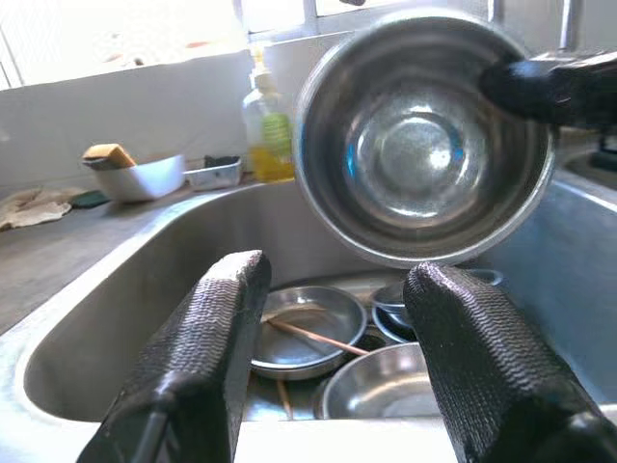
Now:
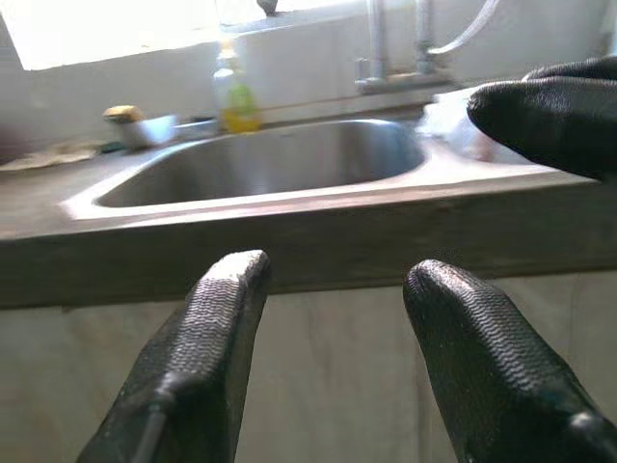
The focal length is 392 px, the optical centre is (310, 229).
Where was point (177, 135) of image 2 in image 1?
[185, 184]
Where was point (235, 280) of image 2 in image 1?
on the gripper
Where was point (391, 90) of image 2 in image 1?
hidden
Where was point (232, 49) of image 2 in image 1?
[263, 64]
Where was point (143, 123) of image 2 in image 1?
[133, 170]
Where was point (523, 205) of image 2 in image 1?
out of view
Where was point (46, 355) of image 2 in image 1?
out of view
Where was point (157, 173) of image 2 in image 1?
[156, 253]
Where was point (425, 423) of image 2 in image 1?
out of view
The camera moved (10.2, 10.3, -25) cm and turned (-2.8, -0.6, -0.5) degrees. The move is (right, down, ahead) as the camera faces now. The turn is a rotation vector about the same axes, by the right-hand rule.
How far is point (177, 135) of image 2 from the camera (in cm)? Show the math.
Same point in image 1: (185, 184)
Lens distortion: small
Corrected for the turn = (185, 184) rotated by (2.8, 0.6, 0.5) degrees = (189, 164)
Shift in y = 164 - 135 = 29 px
Pixels from centre = 164 - 229 = -65 px
Depth = (focal length * move down - pixels from centre * move ahead) / shift = (392 * 10.3 - (-65) * (-25)) / 29 = (4037.6 - 1625) / 29 = 2412.6 / 29 = 83.2 cm
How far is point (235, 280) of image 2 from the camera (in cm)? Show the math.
Same point in image 1: it moves with the camera, so can't triangulate
Depth ~ 7.8 cm
